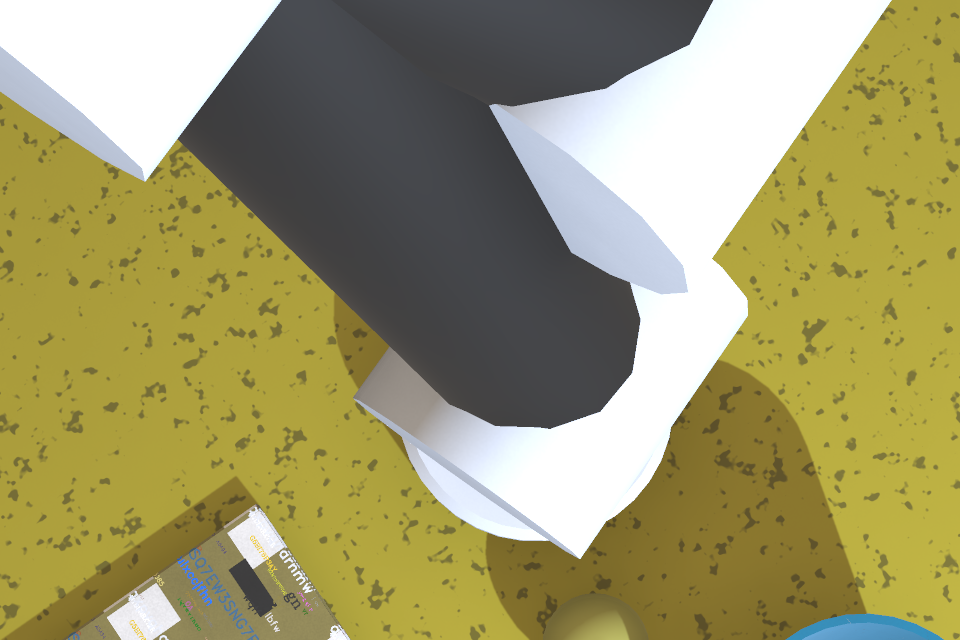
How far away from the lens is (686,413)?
627 millimetres

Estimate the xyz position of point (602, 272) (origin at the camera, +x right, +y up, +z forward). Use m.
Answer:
(0.029, 0.011, 0.375)

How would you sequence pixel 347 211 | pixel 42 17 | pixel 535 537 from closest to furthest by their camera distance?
pixel 42 17 < pixel 347 211 < pixel 535 537

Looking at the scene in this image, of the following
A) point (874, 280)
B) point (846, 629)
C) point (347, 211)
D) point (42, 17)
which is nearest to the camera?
point (42, 17)

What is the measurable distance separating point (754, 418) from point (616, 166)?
1.204ft

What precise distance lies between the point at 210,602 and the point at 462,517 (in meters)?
0.103

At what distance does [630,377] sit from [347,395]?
0.225m

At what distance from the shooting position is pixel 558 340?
367mm

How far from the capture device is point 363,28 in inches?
9.12

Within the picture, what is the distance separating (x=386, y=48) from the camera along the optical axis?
239mm

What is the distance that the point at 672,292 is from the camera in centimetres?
31.7

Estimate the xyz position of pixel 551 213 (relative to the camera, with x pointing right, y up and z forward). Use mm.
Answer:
(14, 22, 323)

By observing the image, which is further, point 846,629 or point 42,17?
point 846,629

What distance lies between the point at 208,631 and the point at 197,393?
9.3 centimetres

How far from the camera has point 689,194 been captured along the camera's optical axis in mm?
285

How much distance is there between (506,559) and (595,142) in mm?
367

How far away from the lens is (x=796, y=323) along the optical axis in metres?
0.632

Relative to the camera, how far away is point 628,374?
16.62 inches

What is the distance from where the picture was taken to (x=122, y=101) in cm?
18.1

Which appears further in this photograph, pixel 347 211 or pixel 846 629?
pixel 846 629

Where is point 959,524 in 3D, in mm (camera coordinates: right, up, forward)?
(187, -80, 621)

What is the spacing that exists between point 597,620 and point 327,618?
0.104m

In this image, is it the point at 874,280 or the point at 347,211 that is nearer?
the point at 347,211
